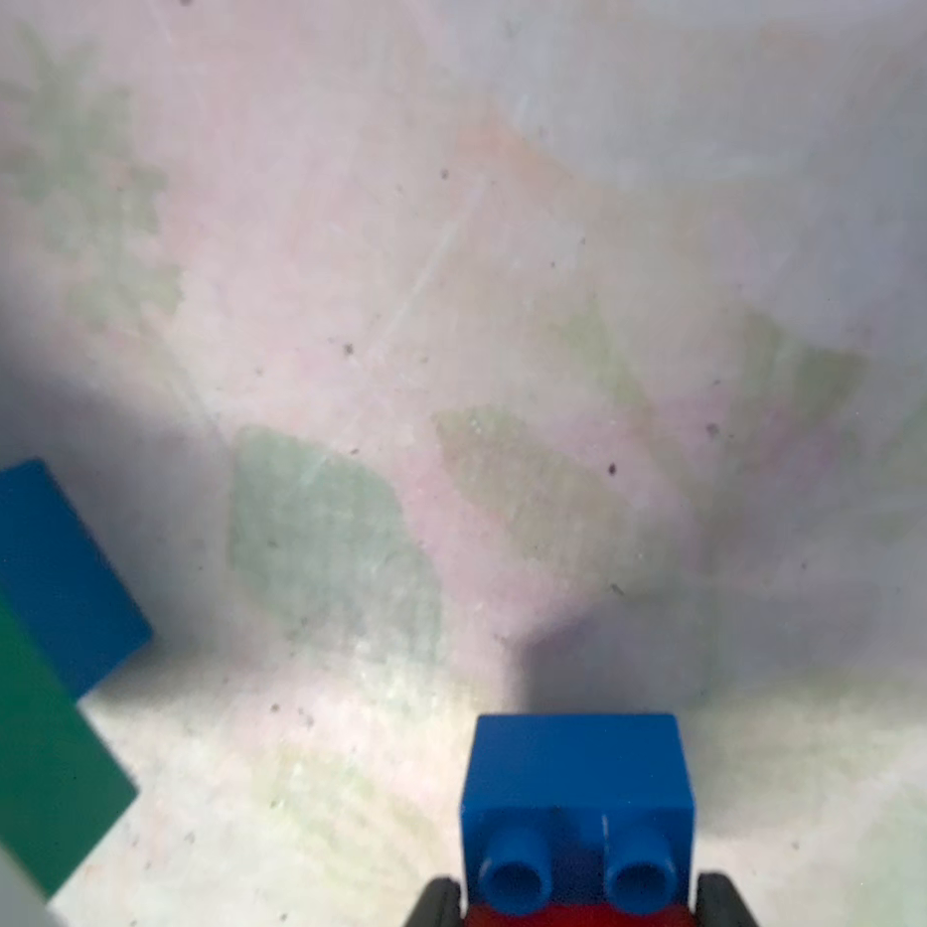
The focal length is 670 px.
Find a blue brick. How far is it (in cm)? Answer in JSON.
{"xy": [576, 799], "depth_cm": 8.9}
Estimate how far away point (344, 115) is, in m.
0.091
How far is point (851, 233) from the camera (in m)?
0.095
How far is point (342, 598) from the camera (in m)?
0.113
